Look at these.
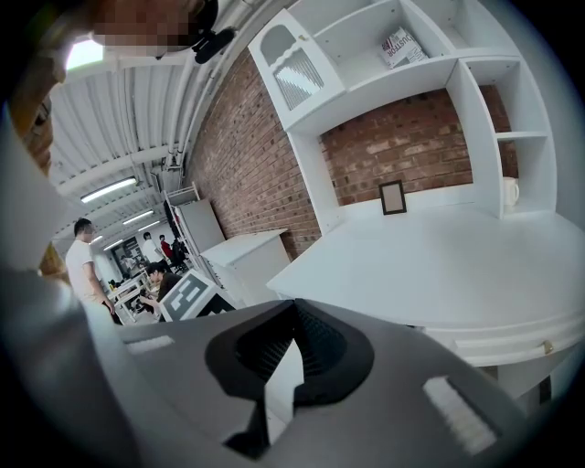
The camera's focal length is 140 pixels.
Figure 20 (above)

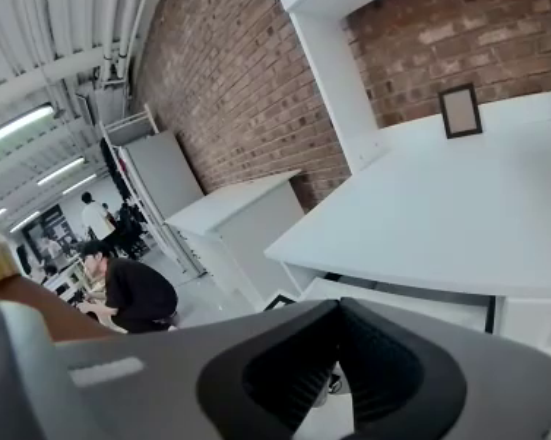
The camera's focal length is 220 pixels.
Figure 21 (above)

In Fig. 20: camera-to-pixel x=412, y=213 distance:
479 mm
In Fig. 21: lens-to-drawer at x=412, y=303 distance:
307 mm
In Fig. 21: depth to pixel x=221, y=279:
1654 mm
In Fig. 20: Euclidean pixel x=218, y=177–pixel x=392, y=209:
1985 mm
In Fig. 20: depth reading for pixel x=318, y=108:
394 mm
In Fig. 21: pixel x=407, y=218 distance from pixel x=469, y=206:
96 mm
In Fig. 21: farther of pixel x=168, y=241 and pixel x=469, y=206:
pixel x=168, y=241
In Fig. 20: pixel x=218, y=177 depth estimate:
1692 mm
